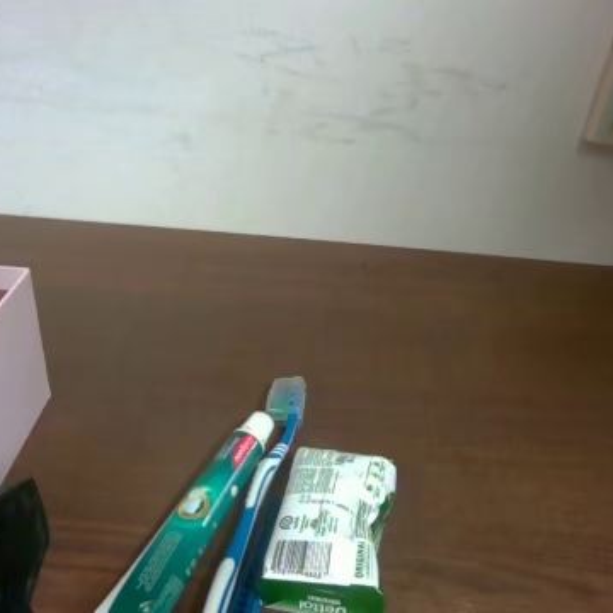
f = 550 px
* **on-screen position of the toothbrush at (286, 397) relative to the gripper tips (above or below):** above
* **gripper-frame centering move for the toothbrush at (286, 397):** 0.7in left and 5.3in down
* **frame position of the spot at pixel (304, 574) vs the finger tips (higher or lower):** lower
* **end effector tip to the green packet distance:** 6.3in
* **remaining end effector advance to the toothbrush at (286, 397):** 9.2in
